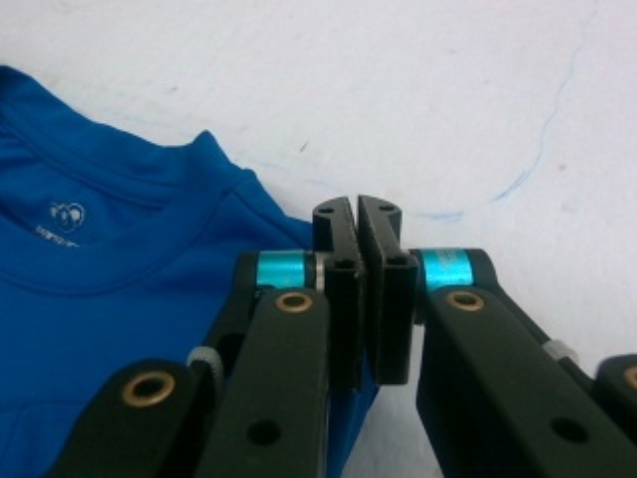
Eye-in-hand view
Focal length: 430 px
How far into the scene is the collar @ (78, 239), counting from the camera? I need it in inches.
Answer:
5.9 inches
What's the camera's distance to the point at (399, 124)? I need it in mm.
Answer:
160 millimeters
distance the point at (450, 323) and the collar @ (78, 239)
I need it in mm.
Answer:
135 millimeters
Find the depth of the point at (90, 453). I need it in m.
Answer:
0.047 meters
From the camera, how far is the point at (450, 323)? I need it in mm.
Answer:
67 millimeters
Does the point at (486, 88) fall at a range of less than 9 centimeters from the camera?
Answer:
no
